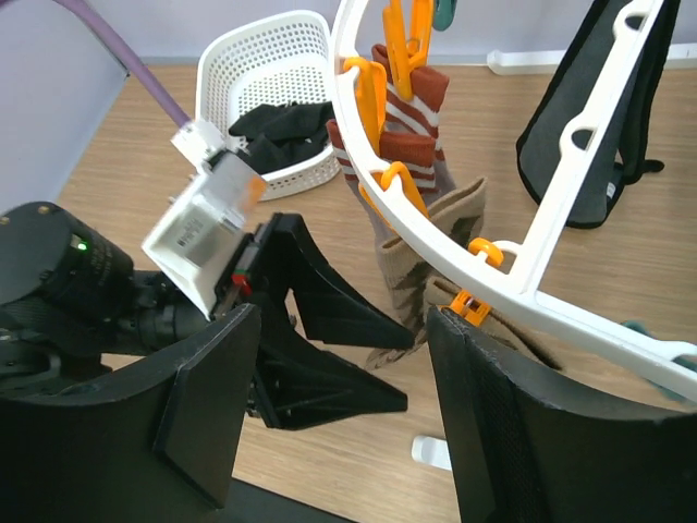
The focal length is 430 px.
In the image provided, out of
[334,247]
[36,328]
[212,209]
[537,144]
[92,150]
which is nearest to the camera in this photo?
[212,209]

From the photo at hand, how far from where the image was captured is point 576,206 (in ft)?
1.736

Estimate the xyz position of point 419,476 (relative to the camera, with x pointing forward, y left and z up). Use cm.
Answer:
(48.4, -8.0, -24.6)

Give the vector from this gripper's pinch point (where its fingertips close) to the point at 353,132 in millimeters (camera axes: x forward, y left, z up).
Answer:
(31, -4, 72)

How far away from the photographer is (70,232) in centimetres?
20.5

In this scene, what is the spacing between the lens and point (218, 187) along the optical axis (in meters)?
0.188

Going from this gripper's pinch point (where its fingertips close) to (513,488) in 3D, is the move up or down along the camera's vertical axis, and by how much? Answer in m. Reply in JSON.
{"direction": "down", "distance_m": 0.022}

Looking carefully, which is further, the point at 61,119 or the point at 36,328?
the point at 61,119

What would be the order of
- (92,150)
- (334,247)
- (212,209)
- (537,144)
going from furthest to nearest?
(92,150) > (334,247) > (537,144) > (212,209)

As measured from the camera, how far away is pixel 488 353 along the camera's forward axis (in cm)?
9.7

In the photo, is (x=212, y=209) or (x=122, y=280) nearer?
(x=212, y=209)

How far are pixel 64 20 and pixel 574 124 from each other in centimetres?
105.9

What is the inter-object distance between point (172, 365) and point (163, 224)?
0.118 metres

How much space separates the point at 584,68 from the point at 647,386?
347 mm

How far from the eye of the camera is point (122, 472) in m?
0.063

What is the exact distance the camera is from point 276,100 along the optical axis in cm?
78.3

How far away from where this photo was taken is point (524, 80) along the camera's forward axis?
26.61 inches

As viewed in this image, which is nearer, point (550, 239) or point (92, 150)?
point (550, 239)

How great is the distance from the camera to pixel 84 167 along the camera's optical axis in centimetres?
84.3

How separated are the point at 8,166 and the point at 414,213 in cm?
94.1

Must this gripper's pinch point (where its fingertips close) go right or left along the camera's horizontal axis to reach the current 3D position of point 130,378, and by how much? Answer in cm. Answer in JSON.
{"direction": "left", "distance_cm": 3.9}

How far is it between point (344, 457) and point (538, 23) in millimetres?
693

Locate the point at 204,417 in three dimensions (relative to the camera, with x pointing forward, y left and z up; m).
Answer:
(0.094, 0.032, -0.035)

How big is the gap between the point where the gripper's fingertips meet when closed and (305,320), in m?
0.147

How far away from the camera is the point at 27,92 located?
31.86 inches

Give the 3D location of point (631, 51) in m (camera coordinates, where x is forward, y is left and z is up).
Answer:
(0.154, -0.102, 0.076)

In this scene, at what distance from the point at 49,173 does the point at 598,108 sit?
102.4 cm
